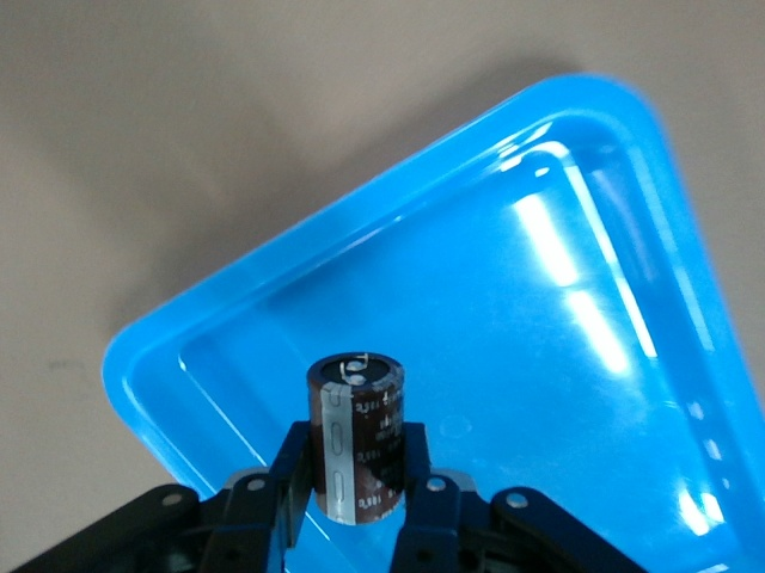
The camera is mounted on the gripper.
- How much is the width of the electrolytic capacitor? Answer in a sentence.
- I'd estimate 1.1 in.
- What does the electrolytic capacitor measure lengthwise? Tell me briefly.
- Best guess, 2.1 in.
